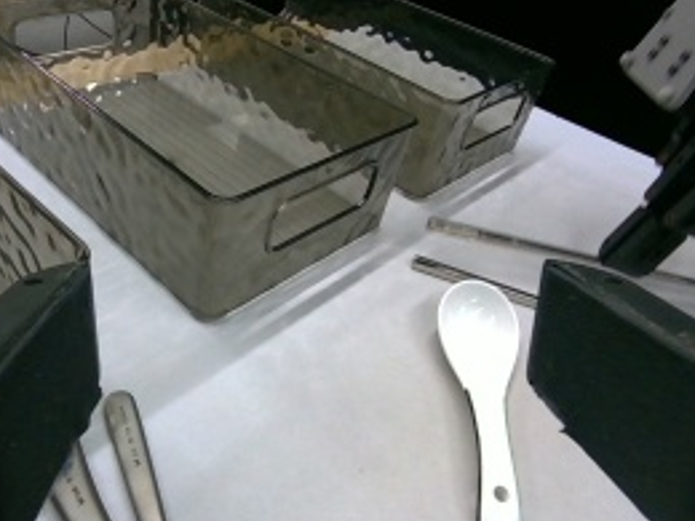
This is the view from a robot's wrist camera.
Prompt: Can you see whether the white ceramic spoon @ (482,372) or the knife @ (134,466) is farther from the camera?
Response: white ceramic spoon

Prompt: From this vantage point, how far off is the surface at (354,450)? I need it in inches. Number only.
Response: 9.8

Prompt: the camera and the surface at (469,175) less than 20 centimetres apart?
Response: No.

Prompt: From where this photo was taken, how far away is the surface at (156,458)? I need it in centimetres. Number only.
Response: 22.3

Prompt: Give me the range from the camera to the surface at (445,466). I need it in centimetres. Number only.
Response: 25.6

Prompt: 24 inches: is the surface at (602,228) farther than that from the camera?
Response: No.

